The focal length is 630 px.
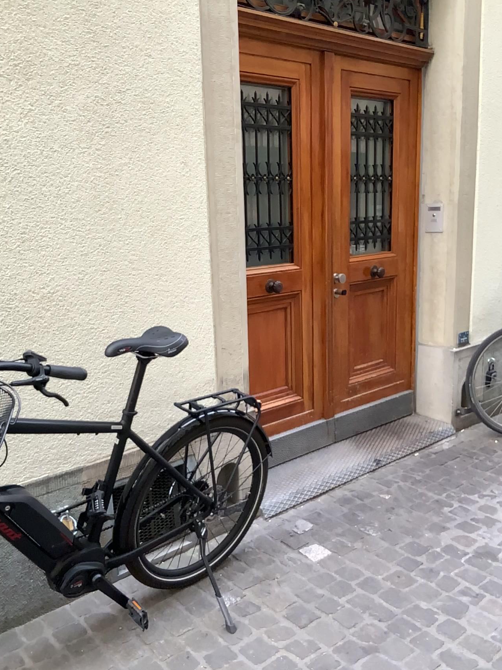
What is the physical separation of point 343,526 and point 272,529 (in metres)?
0.32

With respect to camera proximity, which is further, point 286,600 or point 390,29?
point 390,29

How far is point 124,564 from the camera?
2205 millimetres

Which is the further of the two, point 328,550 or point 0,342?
point 328,550

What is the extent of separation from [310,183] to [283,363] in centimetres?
96

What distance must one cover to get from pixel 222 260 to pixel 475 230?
6.51 ft

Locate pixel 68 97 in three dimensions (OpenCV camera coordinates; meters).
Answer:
(-0.61, -0.79, 2.11)

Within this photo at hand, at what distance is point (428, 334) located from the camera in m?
3.95

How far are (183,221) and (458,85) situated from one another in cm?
207

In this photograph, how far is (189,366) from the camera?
2.60 metres

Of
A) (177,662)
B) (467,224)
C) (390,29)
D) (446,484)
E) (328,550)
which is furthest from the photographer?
(467,224)

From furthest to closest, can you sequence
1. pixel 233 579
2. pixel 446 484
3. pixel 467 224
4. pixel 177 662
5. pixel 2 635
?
1. pixel 467 224
2. pixel 446 484
3. pixel 233 579
4. pixel 2 635
5. pixel 177 662

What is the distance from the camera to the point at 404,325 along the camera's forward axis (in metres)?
4.02

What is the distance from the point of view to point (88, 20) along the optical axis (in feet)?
6.95

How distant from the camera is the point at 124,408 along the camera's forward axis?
2119 mm

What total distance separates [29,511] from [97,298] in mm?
789

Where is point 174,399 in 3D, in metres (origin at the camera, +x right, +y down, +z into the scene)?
(-0.31, 0.26, 2.57)

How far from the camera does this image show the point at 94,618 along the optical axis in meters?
2.22

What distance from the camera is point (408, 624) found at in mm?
2184

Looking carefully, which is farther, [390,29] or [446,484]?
[390,29]

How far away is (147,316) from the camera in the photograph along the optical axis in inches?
95.9

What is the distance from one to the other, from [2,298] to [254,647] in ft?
4.61

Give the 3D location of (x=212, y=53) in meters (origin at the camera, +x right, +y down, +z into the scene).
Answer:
(-0.15, -1.09, 2.48)
